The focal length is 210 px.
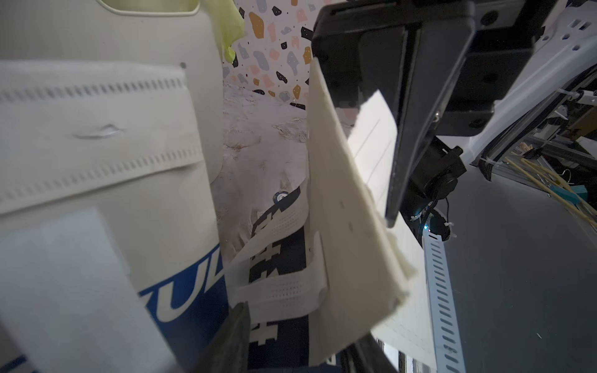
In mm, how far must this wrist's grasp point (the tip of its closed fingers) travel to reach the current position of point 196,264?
57

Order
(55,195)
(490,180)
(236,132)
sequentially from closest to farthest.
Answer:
(55,195), (236,132), (490,180)

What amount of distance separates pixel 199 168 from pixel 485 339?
0.428 meters

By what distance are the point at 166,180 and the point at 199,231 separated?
31mm

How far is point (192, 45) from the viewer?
8.89 inches

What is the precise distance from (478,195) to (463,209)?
0.098m

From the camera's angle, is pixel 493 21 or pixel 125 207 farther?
pixel 493 21

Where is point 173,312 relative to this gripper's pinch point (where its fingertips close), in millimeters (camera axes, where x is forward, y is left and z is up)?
(17, 65, -9)

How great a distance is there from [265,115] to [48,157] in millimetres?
566

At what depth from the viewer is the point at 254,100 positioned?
2.081ft

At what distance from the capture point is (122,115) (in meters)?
0.069

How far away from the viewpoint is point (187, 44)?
0.724ft

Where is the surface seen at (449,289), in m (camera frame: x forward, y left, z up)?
(0.340, -0.252, -0.145)

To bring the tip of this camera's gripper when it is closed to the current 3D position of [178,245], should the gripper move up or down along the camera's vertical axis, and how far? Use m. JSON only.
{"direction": "up", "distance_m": 0.028}

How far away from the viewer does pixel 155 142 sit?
7.7 cm

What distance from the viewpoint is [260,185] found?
1.354ft

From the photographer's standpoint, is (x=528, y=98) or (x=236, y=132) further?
(x=236, y=132)

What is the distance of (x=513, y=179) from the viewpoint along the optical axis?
1.999ft

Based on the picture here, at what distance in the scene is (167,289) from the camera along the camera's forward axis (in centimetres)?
10.4

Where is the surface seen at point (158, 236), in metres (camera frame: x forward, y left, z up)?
(0.091, 0.059, -0.017)

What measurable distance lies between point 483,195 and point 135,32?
0.722 m

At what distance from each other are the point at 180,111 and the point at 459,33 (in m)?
0.125

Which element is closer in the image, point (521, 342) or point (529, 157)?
point (521, 342)

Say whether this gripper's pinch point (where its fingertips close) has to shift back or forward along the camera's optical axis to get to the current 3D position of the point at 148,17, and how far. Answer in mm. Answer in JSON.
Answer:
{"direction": "forward", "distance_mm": 89}

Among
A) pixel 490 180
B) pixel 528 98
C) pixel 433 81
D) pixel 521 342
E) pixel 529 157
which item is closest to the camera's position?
pixel 433 81

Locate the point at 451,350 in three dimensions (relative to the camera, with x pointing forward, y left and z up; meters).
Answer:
(0.281, -0.212, -0.197)

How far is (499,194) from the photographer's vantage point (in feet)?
1.787
